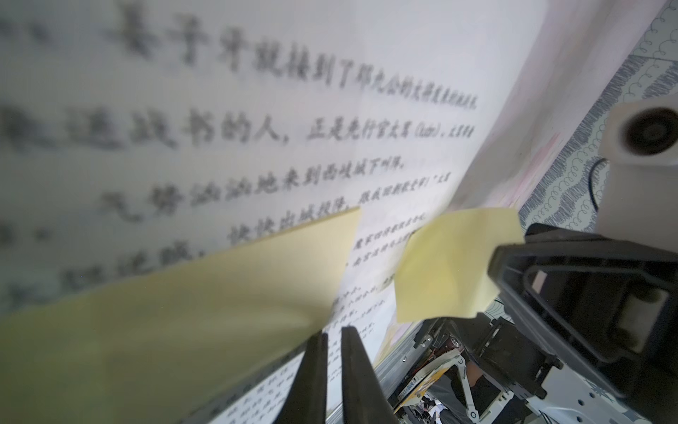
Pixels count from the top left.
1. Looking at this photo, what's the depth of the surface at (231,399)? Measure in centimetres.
7.3 cm
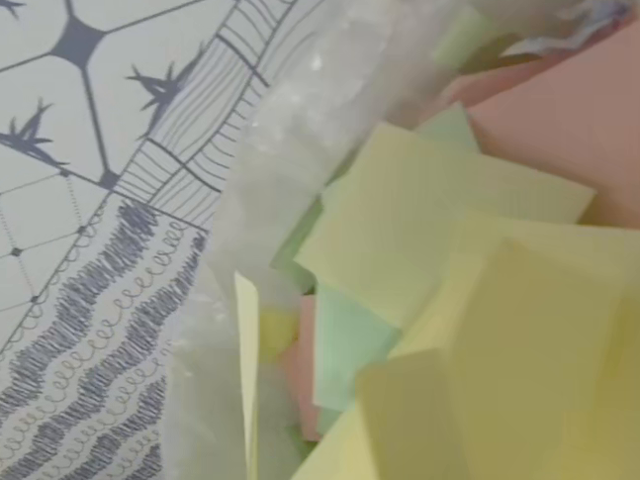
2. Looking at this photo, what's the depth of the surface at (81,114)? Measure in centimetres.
34.9 cm
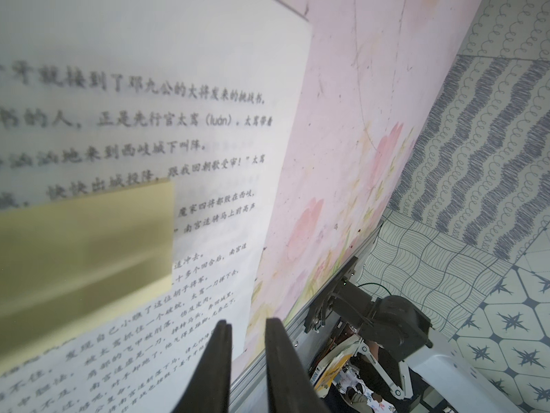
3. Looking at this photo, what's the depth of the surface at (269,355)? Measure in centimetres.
7.9 cm
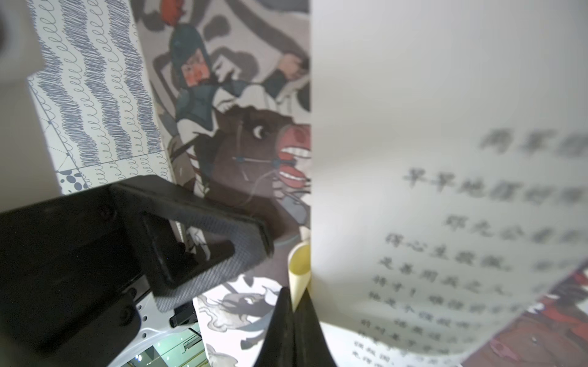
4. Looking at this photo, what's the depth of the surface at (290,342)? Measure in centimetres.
6.5 cm
